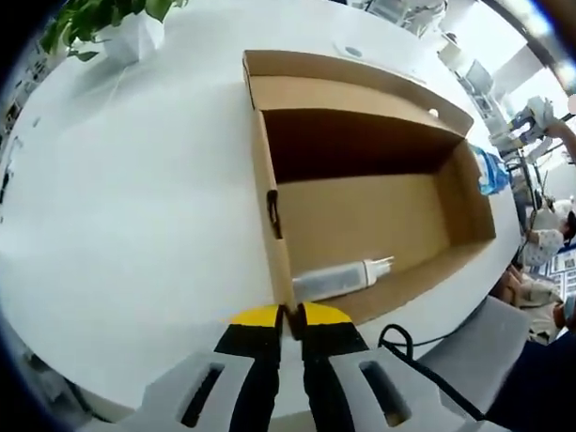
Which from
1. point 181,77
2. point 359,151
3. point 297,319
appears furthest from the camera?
point 181,77

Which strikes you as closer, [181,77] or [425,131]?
[425,131]

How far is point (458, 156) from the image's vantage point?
0.666 feet

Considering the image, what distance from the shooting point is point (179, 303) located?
163 mm

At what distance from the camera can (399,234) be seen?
22.0cm

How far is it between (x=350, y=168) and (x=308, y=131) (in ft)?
0.303

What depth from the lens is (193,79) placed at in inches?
8.87

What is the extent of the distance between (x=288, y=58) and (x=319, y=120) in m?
0.153

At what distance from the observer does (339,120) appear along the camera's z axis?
14.7 centimetres

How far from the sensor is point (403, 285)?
0.149m

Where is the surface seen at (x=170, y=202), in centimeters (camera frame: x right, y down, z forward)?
(-12.5, -1.4, 18.4)

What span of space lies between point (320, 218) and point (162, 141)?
212 mm

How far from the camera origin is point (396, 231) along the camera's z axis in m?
0.220

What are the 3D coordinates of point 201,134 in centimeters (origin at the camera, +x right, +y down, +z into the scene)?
(-10.4, -9.7, 20.7)

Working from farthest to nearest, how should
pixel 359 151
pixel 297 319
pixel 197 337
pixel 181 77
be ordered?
pixel 181 77 → pixel 359 151 → pixel 197 337 → pixel 297 319

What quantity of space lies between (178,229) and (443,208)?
0.368m

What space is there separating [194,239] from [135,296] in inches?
3.90

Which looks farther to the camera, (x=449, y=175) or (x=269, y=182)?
(x=449, y=175)

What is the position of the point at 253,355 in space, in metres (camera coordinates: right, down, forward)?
(-0.013, 0.053, 0.061)

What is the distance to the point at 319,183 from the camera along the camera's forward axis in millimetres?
213

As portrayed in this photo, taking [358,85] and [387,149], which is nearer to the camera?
[387,149]

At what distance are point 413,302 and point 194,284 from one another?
266mm

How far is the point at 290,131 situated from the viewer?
0.149m
